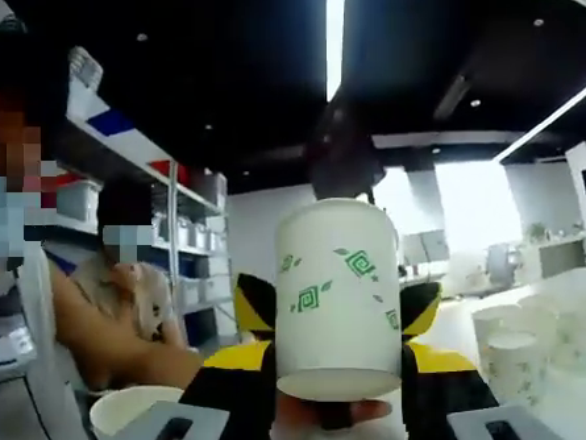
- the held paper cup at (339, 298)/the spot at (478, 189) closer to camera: The held paper cup at (339, 298)
